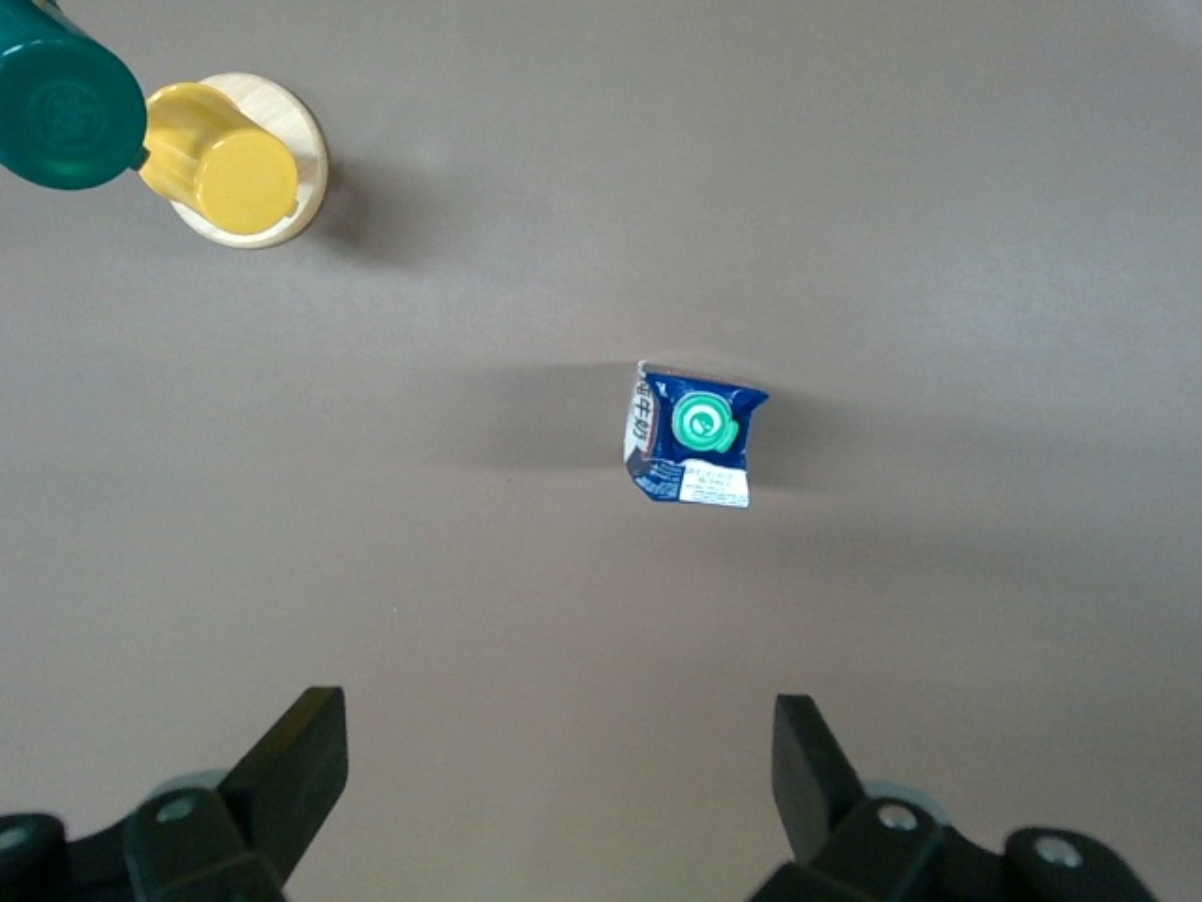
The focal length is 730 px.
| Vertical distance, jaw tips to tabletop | 0.452 m |
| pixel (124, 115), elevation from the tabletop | 0.260 m |
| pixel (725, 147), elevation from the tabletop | 0.000 m |
